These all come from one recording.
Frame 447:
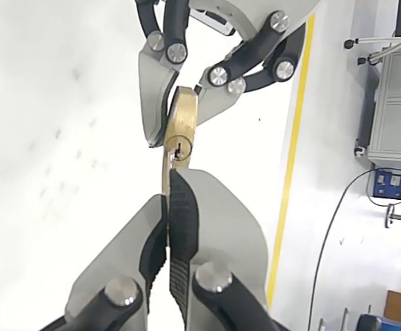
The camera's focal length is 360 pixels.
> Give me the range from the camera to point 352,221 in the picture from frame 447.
3.20 metres
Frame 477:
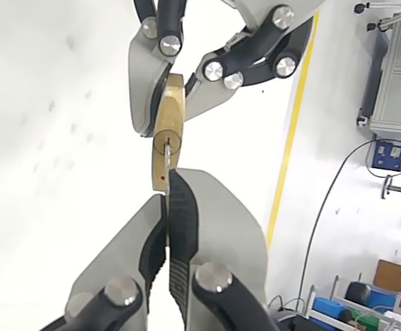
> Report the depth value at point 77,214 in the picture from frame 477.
0.28 metres
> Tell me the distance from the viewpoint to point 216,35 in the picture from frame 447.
0.40 metres
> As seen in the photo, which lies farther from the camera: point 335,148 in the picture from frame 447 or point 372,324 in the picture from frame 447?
point 372,324 in the picture from frame 447
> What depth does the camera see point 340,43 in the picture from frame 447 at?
2.65 metres
